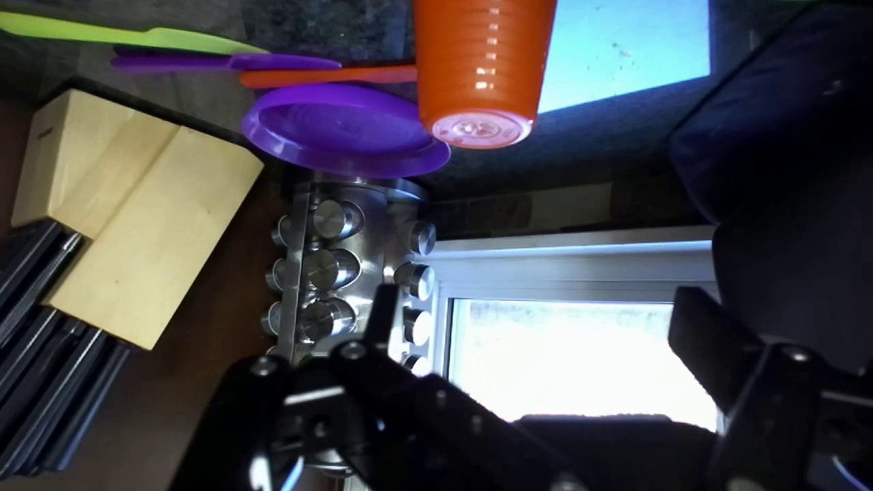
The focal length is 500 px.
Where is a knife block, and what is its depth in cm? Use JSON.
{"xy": [140, 181], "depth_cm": 46.1}
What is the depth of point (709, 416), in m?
0.581
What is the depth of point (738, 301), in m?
0.352
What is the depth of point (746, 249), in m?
0.351
